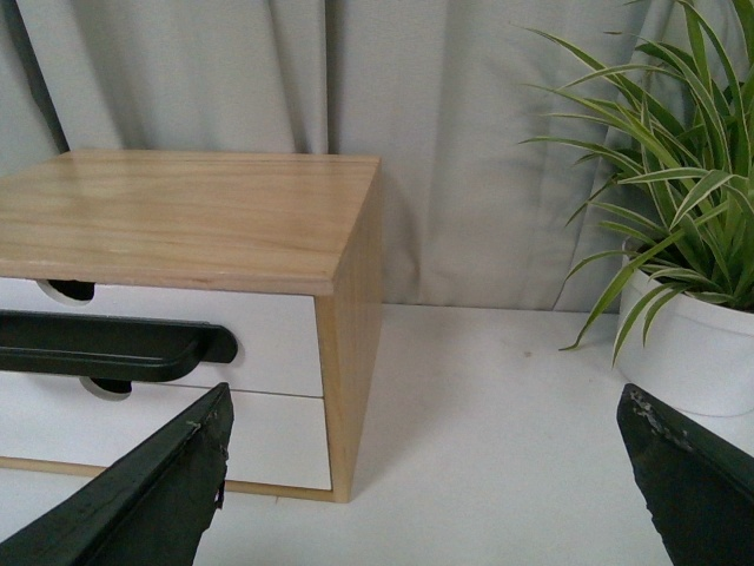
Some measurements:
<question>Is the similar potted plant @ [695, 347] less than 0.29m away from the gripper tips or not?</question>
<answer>no</answer>
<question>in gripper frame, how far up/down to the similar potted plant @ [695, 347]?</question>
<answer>down: 0.186m</answer>
